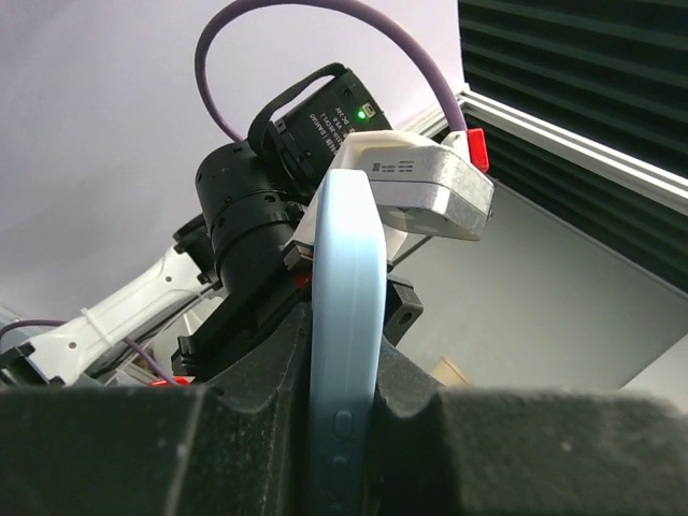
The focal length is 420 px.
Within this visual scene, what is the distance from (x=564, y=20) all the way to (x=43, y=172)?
2592 mm

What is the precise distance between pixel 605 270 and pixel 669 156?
90.2cm

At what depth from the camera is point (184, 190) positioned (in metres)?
0.717

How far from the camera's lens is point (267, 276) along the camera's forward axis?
18.1 centimetres

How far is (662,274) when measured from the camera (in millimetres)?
2679

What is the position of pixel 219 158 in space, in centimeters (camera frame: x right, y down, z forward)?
(-7.1, -6.3, 25.6)

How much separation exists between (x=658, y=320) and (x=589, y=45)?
66.53 inches

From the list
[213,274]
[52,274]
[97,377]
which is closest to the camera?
[213,274]

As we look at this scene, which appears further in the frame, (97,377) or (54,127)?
(97,377)

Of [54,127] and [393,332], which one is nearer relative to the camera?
[393,332]

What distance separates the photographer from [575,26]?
2217 millimetres

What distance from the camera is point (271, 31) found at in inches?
24.43

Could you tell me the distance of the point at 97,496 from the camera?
29 mm

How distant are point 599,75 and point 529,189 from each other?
110.4 cm

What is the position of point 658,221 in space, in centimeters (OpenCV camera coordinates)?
(196.4, -24.0, 253.3)

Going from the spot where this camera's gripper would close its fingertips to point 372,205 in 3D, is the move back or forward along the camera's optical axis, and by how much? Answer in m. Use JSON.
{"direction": "back", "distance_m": 0.058}

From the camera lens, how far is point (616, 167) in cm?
62.4

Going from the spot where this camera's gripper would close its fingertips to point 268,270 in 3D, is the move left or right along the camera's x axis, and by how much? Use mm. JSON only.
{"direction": "left", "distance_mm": 27}

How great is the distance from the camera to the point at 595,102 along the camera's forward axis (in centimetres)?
234.1

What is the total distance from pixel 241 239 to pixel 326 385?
0.148 metres

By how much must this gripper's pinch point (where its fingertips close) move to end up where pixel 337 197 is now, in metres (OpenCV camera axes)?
(0.002, -0.032, -0.056)

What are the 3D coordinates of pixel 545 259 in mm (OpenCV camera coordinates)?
(1486, -13, 2970)

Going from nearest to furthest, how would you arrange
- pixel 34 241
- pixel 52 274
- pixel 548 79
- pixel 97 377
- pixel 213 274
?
pixel 213 274, pixel 34 241, pixel 52 274, pixel 97 377, pixel 548 79

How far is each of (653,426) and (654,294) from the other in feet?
10.930

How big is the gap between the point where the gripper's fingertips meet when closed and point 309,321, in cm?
3.0

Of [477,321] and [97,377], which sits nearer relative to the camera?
[97,377]

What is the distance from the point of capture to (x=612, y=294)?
273.3cm
